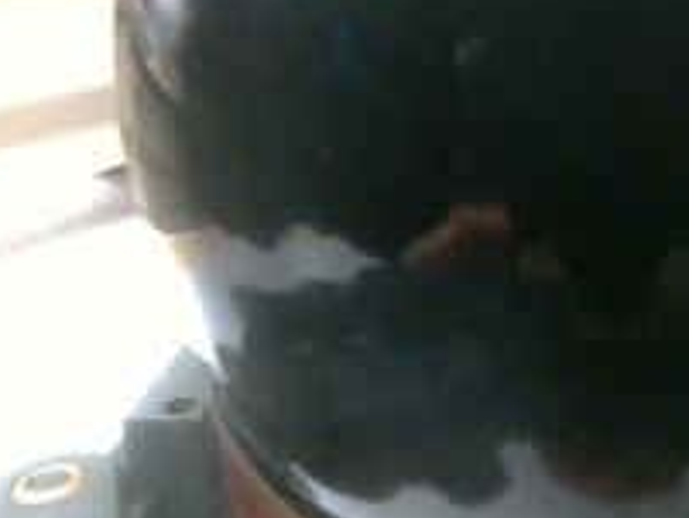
The z-distance from the camera to the spot at (344, 451) is 62 millimetres.
Relative to the camera, the spot at (77, 128) is deeper than the spot at (440, 60) by 1497 millimetres.
Comparing how far the round black shoulder located at (594, 217) and the spot at (73, 265) are from the camera, the farther is the spot at (73, 265).
Between the round black shoulder located at (594, 217) and the spot at (73, 265), the distance is 383 millimetres.
